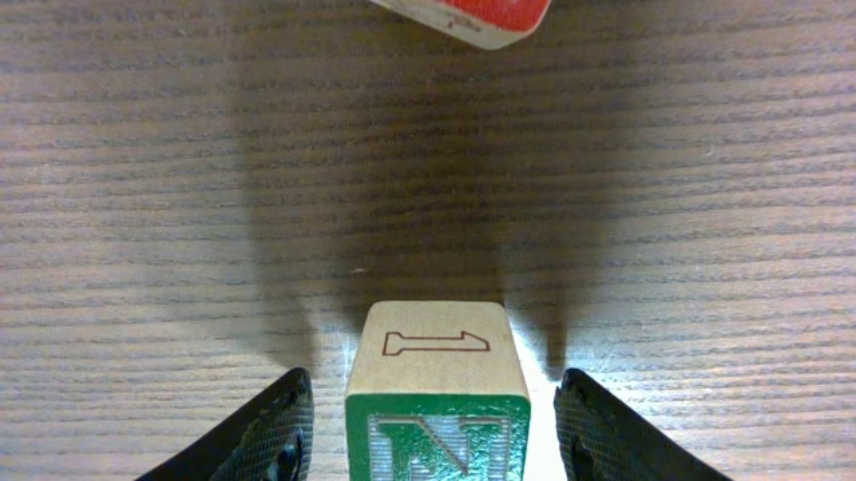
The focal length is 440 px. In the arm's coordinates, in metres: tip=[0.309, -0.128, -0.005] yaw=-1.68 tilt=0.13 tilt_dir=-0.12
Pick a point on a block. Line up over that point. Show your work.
Block: at (438, 408)
Going straight down, the gripper lands at: (427, 375)
Error right in the picture ~ 0.002 m
Error up in the picture ~ 0.016 m, after correcting for the viewing angle (in raw pixels, the point is below the landing spot)
Picture right, in the arm's axes = (cos(yaw), sin(yaw)) = (cos(-1.68), sin(-1.68)) = (-0.109, -0.994)
Picture up, in the arm's axes = (-sin(yaw), cos(yaw)) = (0.994, -0.109)
Move = error right * picture right + error up * picture up = 0.002 * (-0.109, -0.994) + 0.016 * (0.994, -0.109) = (0.016, -0.004) m
Goal = tip + move = (0.309, -0.128) + (0.016, -0.004) = (0.325, -0.132) m
Length of the move = sqrt(0.016**2 + (-0.004)**2) = 0.016 m
Lined up before moving (within 0.02 m)? 0.016 < 0.02, so yes
